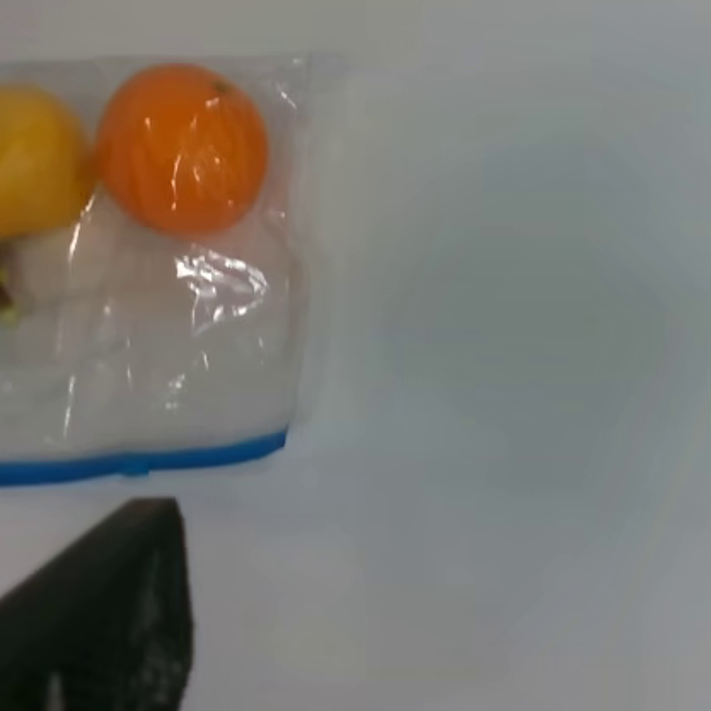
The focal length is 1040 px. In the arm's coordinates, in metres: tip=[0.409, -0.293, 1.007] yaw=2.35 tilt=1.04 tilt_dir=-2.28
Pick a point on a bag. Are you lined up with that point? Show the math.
Bag: at (120, 321)
Spot straight below the gripper: below the image
Gap right in the image ≈ -0.189 m
Gap up in the image ≈ 0.226 m
Image right, in the arm's axes = (cos(yaw), sin(yaw)) = (cos(2.35), sin(2.35)) = (-0.703, 0.711)
Image up, in the arm's axes = (-sin(yaw), cos(yaw)) = (-0.711, -0.703)
Move = gap right × image right + gap up × image up = -0.189 × (-0.703, 0.711) + 0.226 × (-0.711, -0.703) = (-0.028, -0.293) m
Goal = tip + move = (0.409, -0.293) + (-0.028, -0.293) = (0.381, -0.586) m
Distance to move = √((-0.028)² + (-0.293)²) = 0.294 m
Lined up (within 0.02 m)? 0.294 ≥ 0.02, so no
